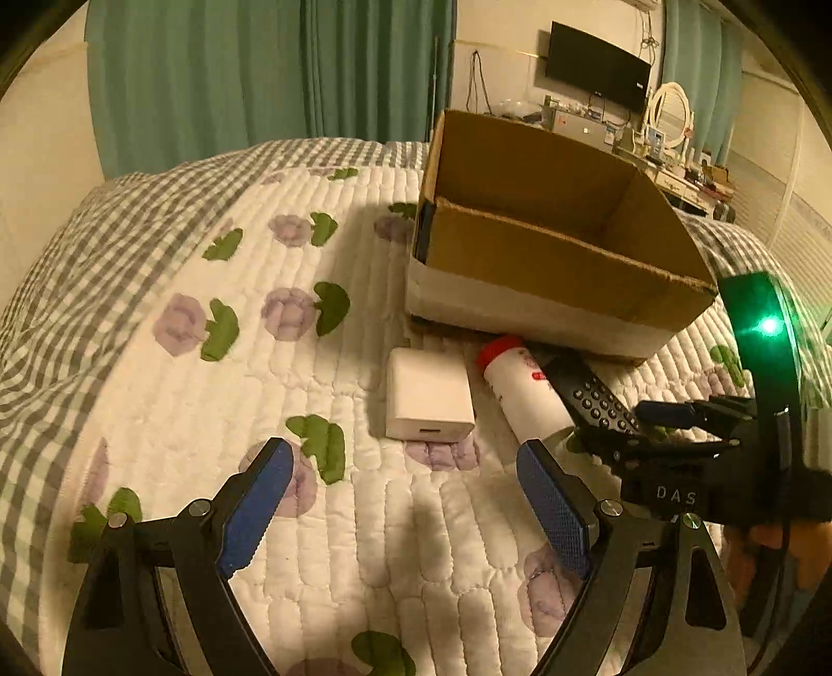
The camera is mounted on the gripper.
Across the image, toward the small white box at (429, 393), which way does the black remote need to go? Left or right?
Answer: left
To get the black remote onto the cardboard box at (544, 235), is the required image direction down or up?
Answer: up
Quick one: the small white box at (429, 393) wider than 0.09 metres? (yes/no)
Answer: no
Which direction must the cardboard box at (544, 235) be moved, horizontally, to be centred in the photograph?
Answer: left
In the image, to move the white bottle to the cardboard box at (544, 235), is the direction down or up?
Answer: up
